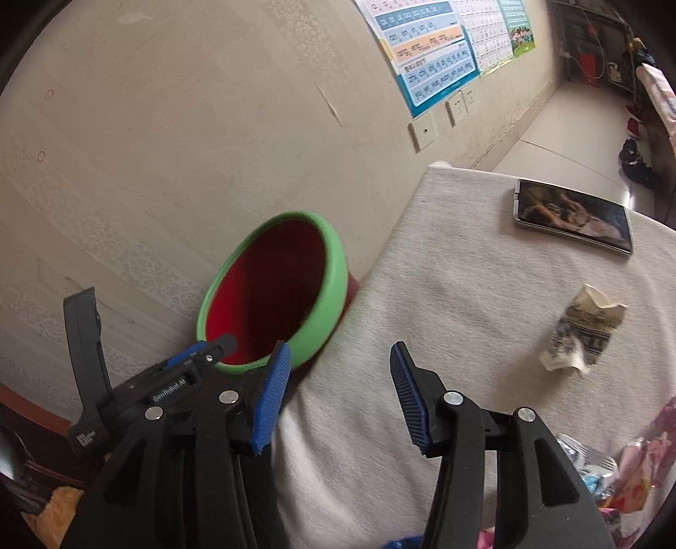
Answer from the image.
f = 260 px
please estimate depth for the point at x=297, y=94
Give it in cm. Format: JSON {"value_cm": 37.8}
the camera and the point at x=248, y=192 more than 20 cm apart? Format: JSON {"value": true}
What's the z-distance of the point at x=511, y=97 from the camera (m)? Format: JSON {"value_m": 0.693}
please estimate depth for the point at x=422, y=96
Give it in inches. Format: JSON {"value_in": 20.1}
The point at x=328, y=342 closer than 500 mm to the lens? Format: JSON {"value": true}
